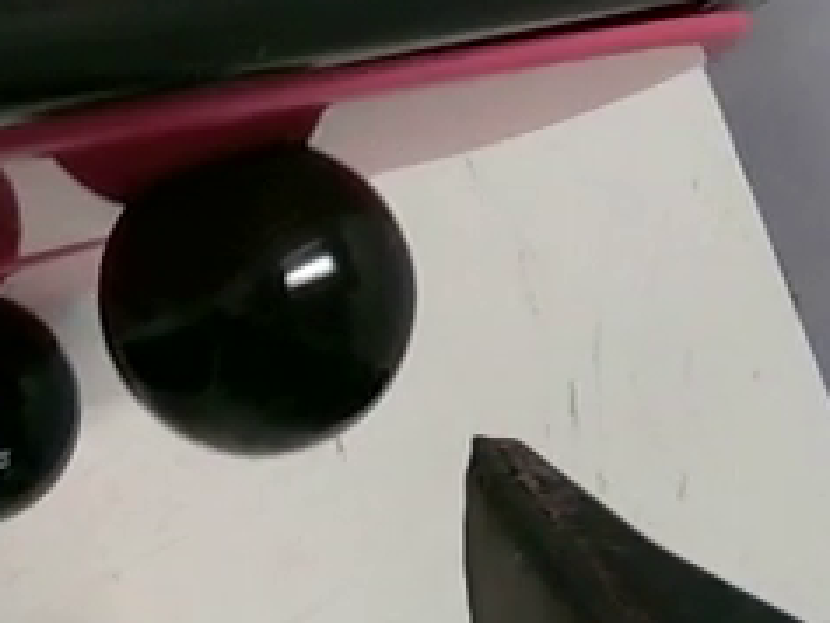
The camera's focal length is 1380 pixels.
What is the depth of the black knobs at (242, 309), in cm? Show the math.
Real size: about 2.9 cm
Edges: (109, 354), (408, 254)
Apparent size = sqrt((408 - 109)^2 + (354 - 254)^2) = 315 px
Depth = focal length * real size / apparent size = 1380 * 2.9 / 315 = 12.7 cm
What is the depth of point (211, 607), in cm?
31.4
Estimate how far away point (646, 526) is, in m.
0.435
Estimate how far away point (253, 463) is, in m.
0.333
